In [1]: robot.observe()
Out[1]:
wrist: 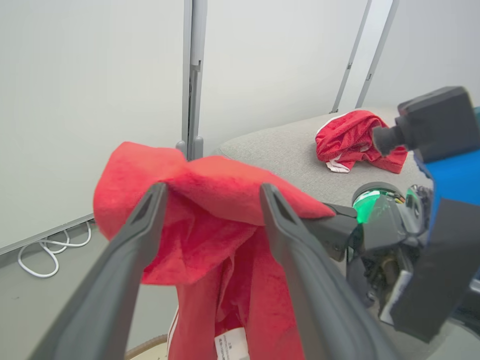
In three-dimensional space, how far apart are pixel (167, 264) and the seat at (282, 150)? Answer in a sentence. The Euclidean distance from pixel (167, 264) to the seat at (282, 150) measures 49.7 centimeters.
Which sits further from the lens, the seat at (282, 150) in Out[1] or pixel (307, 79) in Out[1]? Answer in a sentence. Comparing pixel (307, 79) in Out[1] with the seat at (282, 150) in Out[1], the object at greater depth is pixel (307, 79) in Out[1].
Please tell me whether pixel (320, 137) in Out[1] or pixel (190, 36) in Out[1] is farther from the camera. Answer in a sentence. Looking at pixel (320, 137) in Out[1] and pixel (190, 36) in Out[1], the one further back is pixel (190, 36) in Out[1].
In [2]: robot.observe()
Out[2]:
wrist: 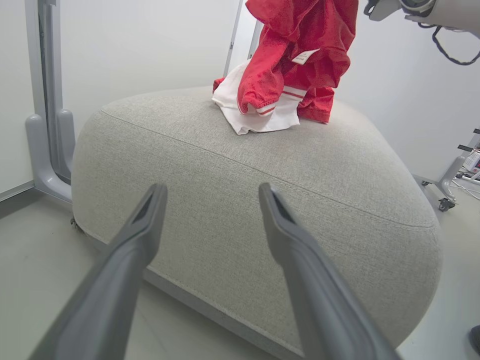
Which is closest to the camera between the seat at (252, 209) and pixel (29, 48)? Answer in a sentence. The nearer to the camera, of the seat at (252, 209) and pixel (29, 48), is the seat at (252, 209).
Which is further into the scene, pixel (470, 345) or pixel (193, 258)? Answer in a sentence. Ranking pixel (470, 345) and pixel (193, 258) by depth, the farther comes out as pixel (470, 345).
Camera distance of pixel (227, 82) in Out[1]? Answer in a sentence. Pixel (227, 82) in Out[1] appears at a camera distance of 86.2 centimeters.
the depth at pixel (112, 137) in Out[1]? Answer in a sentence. Looking through the camera, pixel (112, 137) in Out[1] is about 64.8 centimeters away.
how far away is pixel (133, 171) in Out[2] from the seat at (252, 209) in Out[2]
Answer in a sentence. The estimated distance from pixel (133, 171) in Out[2] to the seat at (252, 209) in Out[2] is 17.3 centimeters.
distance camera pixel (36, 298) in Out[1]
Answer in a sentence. Measured from the camera, pixel (36, 298) in Out[1] is 54.8 centimeters away.
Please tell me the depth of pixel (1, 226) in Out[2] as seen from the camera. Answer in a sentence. Relative to the camera, pixel (1, 226) in Out[2] sits at a depth of 49.8 centimeters.
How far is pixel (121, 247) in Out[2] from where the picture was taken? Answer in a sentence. Measured from the camera, pixel (121, 247) in Out[2] is 7.0 centimeters away.
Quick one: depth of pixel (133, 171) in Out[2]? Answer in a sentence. From the lens, pixel (133, 171) in Out[2] is about 32.9 centimeters away.
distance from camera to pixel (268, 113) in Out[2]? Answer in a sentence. The distance from the camera to pixel (268, 113) in Out[2] is 34.8 centimeters.
